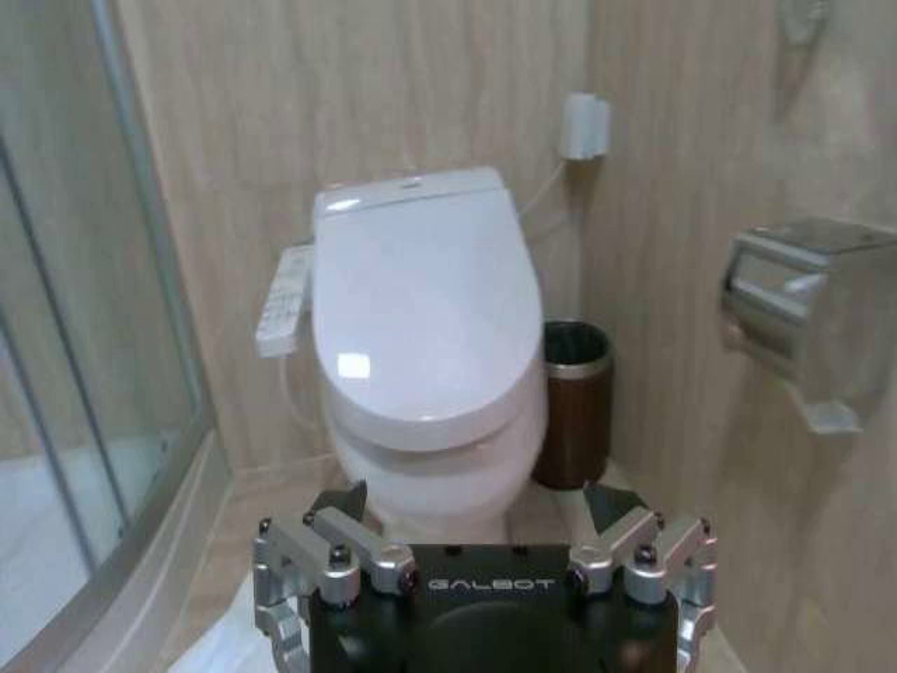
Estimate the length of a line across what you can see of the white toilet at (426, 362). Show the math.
Actual size ≈ 32.2 cm
Edges: (323, 376), (541, 348)
Apparent size = sqrt((541 - 323)^2 + (376 - 348)^2) = 220 px
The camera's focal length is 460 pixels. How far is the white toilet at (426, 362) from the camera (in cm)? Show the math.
Distance = focal length * actual size / apparent size = 460 * 32.2 / 220 = 67.3 cm
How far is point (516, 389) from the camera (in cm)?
63.4
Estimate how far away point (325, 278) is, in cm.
80.0
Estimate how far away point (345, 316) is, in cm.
73.7
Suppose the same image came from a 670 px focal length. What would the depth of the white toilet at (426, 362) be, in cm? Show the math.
Distance = focal length * actual size / apparent size = 670 * 32.2 / 220 = 98.1 cm
